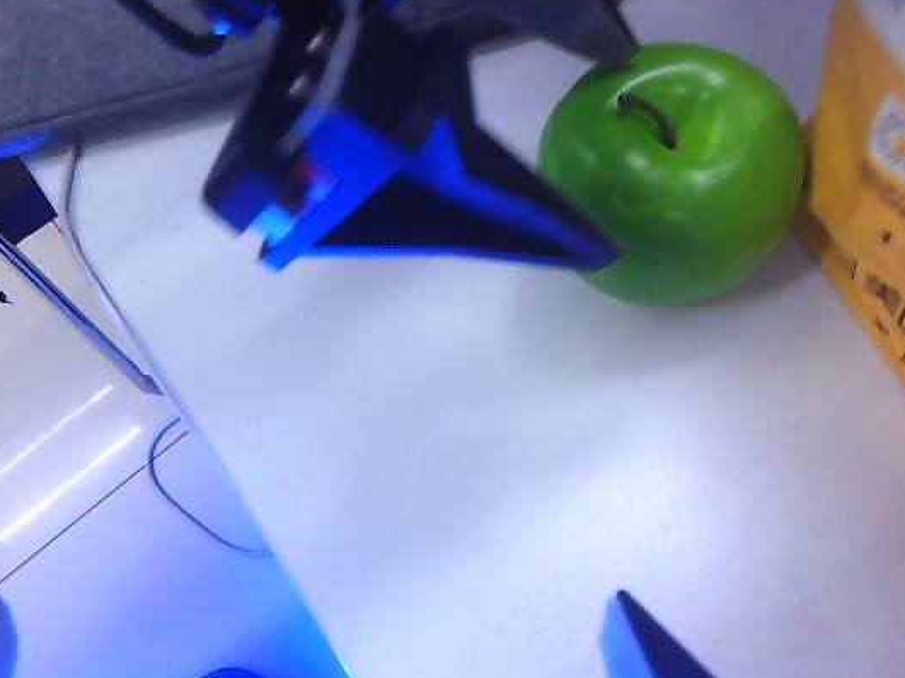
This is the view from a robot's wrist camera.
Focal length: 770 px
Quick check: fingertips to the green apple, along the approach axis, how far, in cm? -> About 15.6 cm
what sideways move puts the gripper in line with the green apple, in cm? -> Right by 9.1 cm
